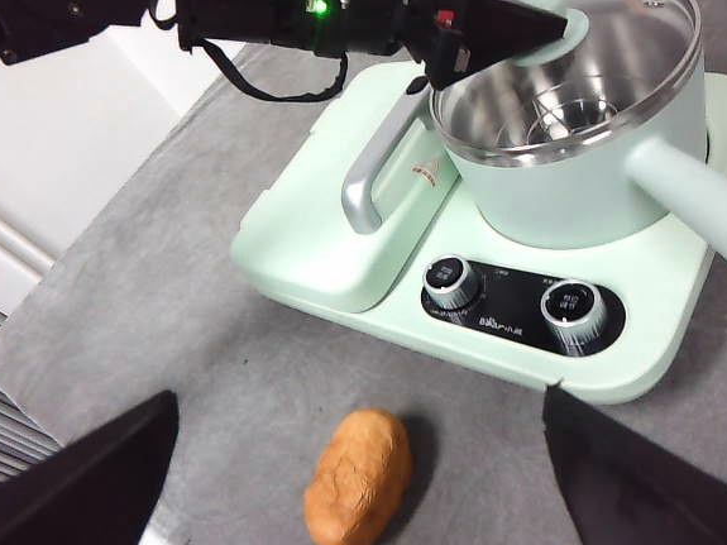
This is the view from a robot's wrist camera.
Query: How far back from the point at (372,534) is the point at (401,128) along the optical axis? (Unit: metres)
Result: Approximately 0.059 m.
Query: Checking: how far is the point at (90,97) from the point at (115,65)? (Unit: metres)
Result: I'd say 0.111 m.
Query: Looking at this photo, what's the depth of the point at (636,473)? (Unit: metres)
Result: About 0.087 m from the camera.
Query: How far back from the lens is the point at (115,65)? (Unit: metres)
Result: That's 1.506 m.
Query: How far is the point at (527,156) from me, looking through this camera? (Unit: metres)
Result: It's roughly 0.310 m from the lens.
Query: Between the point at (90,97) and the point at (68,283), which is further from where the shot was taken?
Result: The point at (90,97), it's more distant.
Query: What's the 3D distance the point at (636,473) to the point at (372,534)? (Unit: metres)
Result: Straight line: 0.305 m.
